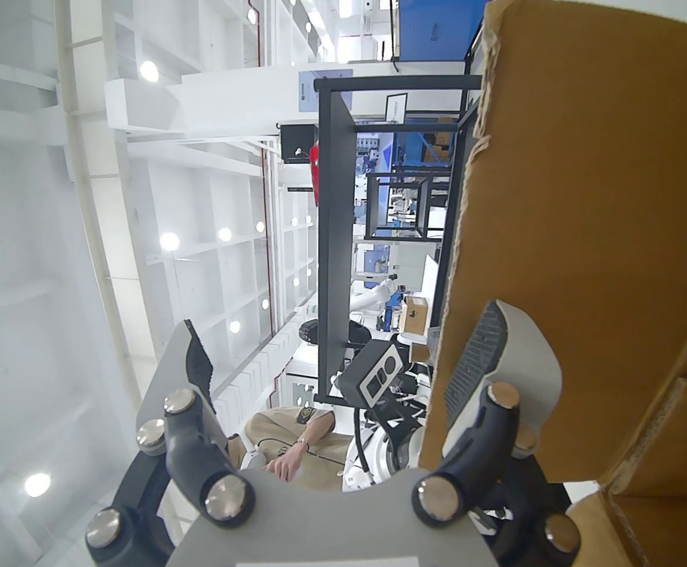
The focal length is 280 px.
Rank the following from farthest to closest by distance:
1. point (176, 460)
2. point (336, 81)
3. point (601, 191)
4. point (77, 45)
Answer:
point (77, 45) → point (336, 81) → point (601, 191) → point (176, 460)

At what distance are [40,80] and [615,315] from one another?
15.298ft

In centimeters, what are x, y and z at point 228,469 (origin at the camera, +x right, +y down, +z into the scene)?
(-2.8, 4.5, 6.7)

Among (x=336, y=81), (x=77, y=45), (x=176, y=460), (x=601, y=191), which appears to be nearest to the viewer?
(x=176, y=460)

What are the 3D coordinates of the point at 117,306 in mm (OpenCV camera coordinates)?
(-2806, 301, 3467)

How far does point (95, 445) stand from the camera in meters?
3.487

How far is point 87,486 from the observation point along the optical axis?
131.70 inches

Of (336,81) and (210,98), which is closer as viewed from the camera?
(336,81)

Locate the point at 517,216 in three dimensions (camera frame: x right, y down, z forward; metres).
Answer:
(0.070, -0.026, 0.114)

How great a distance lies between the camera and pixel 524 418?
0.076 m

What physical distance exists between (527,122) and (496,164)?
2.1 centimetres

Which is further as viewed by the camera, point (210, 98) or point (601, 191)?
point (210, 98)

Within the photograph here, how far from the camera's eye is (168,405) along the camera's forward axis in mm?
77

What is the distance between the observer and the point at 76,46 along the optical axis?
8.787 ft

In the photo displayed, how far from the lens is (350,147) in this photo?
803 millimetres

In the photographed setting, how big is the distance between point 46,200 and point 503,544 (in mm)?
4571

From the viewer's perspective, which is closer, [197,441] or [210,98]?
[197,441]

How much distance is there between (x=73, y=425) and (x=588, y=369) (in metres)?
4.883

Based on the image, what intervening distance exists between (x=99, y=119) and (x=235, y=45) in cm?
266.7

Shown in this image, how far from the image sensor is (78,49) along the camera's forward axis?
2.684 metres

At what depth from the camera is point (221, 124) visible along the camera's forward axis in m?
3.558

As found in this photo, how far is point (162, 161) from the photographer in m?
3.841

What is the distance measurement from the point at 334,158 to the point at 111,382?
4.631 metres
